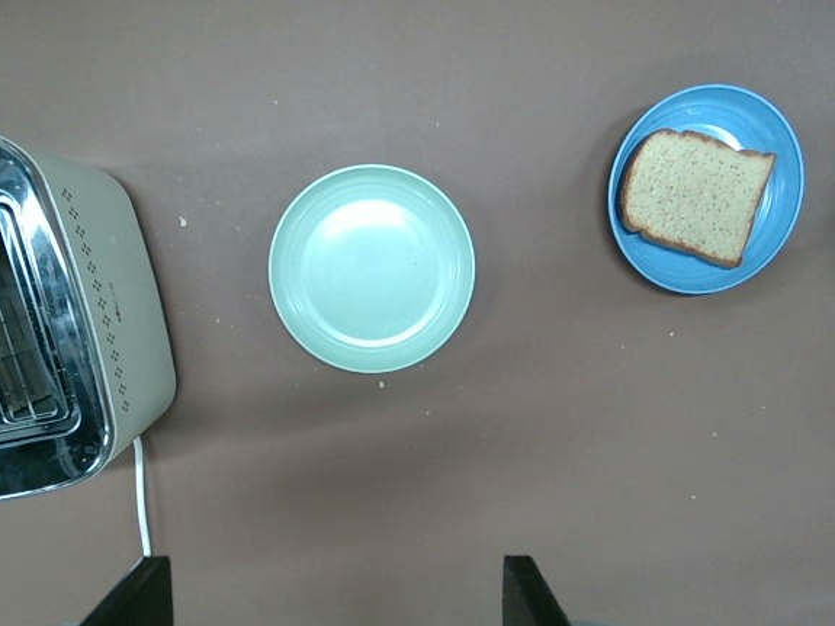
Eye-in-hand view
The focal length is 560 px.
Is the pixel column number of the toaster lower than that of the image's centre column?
Yes.

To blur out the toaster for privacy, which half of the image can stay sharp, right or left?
Right.

